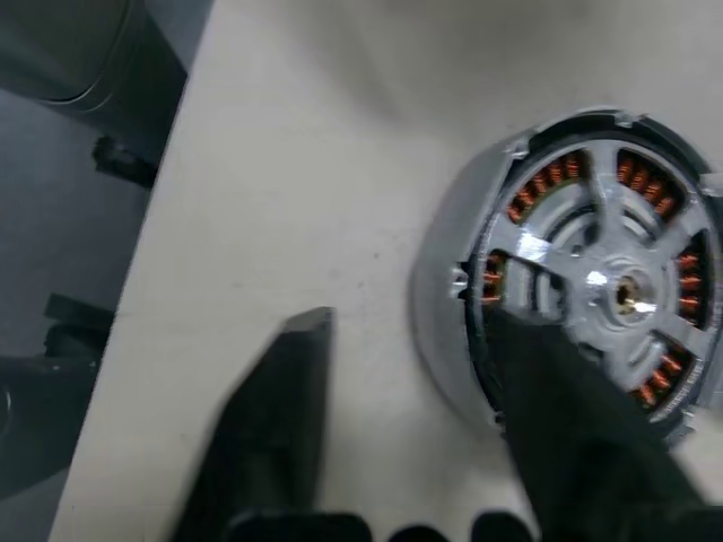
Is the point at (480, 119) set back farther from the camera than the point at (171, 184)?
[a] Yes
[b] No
a
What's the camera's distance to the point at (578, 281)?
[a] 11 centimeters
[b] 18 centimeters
a
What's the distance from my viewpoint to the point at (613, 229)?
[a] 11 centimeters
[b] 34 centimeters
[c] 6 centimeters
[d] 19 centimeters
a
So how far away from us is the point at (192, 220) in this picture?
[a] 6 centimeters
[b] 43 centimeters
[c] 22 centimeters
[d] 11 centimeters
d
